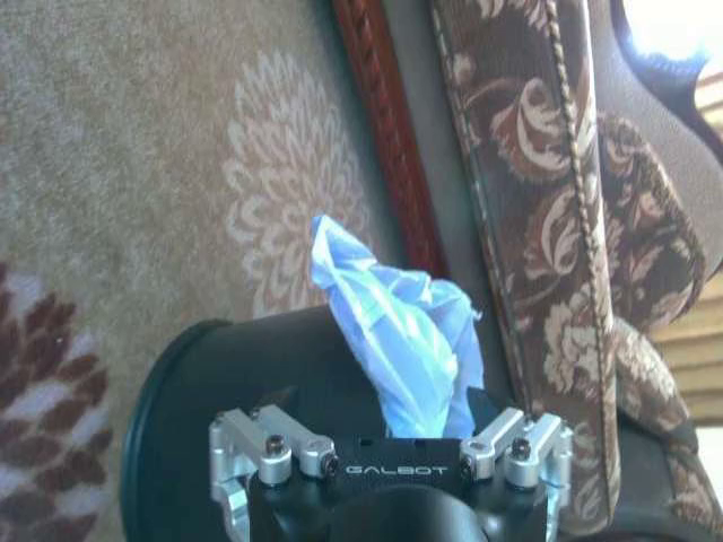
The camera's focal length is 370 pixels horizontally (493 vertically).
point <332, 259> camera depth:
8.1 inches
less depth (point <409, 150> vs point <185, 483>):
point <185, 483>
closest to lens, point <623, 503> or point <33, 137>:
point <33, 137>
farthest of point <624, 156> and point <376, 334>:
point <624, 156>
